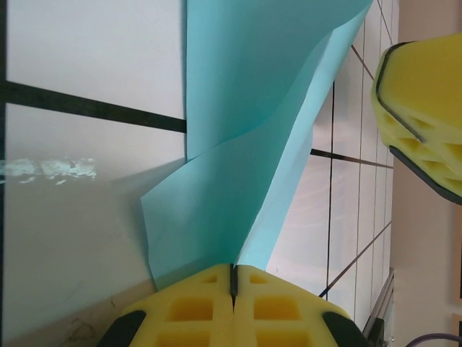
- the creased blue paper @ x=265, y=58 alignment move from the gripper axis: Right 11 mm / up 64 mm.
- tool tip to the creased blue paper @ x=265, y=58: 79 mm.
